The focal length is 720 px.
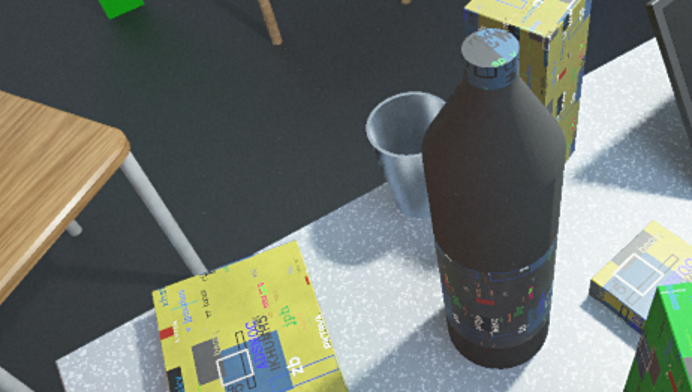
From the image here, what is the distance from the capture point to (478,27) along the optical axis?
57.1 cm

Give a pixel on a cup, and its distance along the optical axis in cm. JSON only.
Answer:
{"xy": [403, 136], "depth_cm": 69.0}

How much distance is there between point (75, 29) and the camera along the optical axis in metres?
2.232

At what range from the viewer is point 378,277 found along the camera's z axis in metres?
0.668

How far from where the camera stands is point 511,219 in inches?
16.65

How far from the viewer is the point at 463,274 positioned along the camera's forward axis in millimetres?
488
